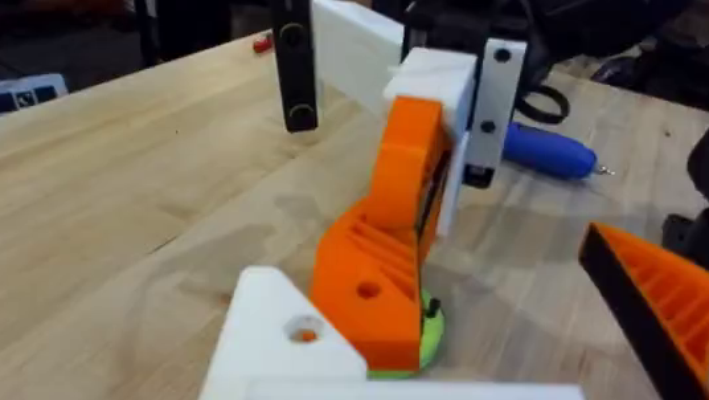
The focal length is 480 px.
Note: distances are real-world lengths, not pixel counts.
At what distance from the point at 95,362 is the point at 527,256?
361 millimetres

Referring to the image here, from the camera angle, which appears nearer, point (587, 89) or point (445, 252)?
point (445, 252)

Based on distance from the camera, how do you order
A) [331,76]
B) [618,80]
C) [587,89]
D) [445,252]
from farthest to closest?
[618,80], [587,89], [445,252], [331,76]

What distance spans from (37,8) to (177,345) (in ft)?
4.433

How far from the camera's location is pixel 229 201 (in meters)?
0.474

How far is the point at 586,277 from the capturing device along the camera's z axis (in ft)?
1.416

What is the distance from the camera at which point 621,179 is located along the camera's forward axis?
23.05 inches

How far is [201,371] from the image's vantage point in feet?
1.050

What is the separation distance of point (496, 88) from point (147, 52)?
289.6 cm

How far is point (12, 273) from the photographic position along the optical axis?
0.375 meters

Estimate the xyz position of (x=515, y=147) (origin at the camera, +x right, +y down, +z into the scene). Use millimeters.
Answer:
(191, -62, 571)

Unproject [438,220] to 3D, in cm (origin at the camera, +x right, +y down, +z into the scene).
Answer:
(4.6, 1.1, 26.1)

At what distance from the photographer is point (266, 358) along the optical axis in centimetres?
10.2

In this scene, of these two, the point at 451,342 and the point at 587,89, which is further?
the point at 587,89

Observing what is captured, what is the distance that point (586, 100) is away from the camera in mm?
786

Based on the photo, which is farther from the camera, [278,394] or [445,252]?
[445,252]

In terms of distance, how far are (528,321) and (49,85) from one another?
4.898 feet

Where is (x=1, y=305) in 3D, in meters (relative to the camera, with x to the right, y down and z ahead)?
(-0.254, 0.076, 0.350)

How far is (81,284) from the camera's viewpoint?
37.2cm

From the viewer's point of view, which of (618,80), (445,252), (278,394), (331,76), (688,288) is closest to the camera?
(278,394)

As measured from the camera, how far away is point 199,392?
30.7 cm

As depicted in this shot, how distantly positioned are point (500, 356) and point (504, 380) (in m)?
0.020

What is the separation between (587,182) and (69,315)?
21.38 inches
